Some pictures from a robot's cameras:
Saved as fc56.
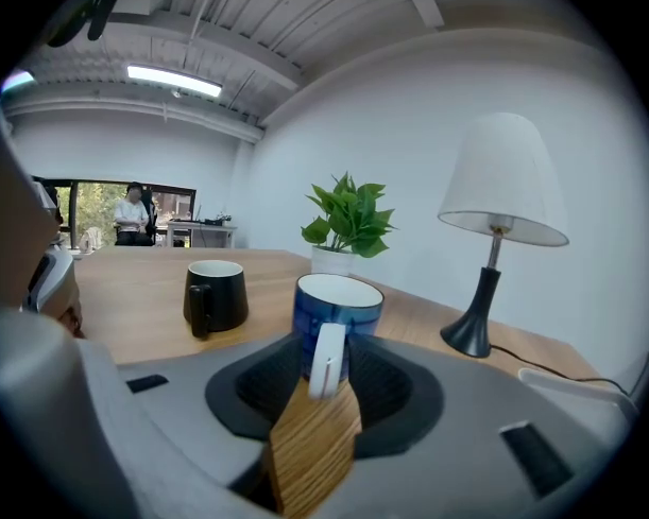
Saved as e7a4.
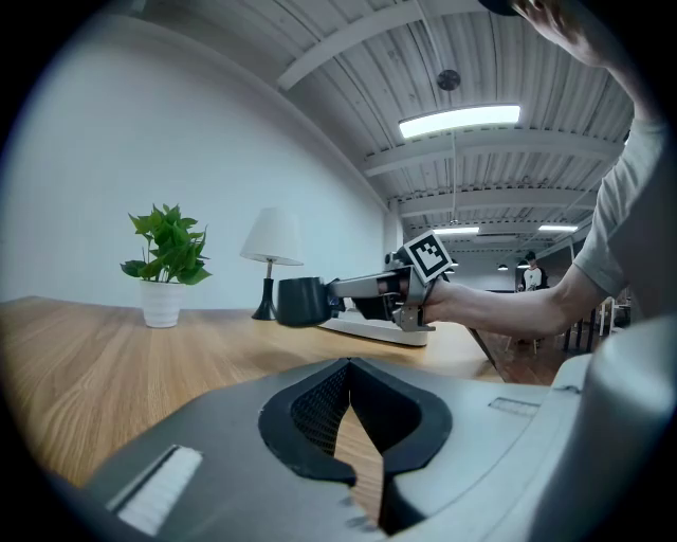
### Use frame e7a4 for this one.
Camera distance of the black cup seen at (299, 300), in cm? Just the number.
20.1

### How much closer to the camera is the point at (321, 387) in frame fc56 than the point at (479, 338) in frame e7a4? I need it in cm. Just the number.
8.4

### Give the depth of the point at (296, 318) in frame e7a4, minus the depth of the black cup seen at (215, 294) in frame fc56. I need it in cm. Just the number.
3.9

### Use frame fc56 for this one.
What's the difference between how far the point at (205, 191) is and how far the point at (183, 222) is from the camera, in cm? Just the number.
69.2

